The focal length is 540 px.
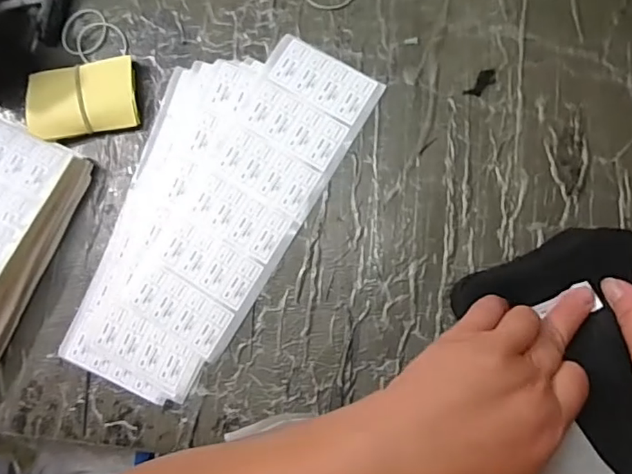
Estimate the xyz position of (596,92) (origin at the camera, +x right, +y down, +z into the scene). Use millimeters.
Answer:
(209, -107, 401)

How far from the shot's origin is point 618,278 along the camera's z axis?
1.053 feet

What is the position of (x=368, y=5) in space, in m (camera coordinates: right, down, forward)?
(0.043, -0.189, 0.438)

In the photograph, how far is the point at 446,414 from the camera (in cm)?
27.1

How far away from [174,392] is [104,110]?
0.236 meters

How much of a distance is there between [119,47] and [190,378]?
28.7 centimetres

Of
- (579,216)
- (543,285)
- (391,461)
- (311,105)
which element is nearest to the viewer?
(391,461)

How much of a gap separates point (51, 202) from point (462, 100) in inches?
13.19

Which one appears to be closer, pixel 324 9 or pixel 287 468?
pixel 287 468

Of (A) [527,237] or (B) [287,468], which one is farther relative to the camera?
(A) [527,237]

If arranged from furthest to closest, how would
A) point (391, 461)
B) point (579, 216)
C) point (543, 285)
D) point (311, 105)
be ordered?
point (311, 105)
point (579, 216)
point (543, 285)
point (391, 461)

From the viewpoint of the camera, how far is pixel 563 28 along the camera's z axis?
0.412 m

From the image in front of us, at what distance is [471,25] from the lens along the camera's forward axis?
422mm

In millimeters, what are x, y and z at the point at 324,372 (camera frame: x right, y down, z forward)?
(6, 102, 403)

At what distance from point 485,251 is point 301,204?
0.472 ft

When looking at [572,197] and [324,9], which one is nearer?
[572,197]

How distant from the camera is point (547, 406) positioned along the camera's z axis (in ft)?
0.919

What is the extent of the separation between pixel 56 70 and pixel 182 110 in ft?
0.376

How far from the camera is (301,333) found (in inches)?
16.17

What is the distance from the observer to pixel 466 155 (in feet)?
1.346

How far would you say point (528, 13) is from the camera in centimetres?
41.6

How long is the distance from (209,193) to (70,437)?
0.220 metres

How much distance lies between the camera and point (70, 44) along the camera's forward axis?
470 millimetres
